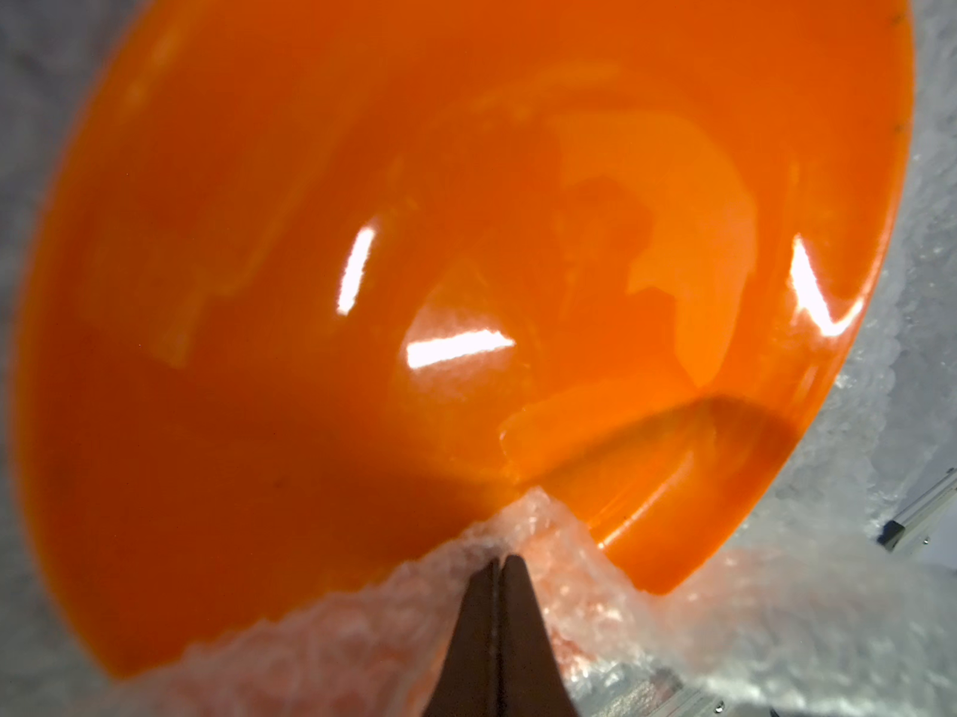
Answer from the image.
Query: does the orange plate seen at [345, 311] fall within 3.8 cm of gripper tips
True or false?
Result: False
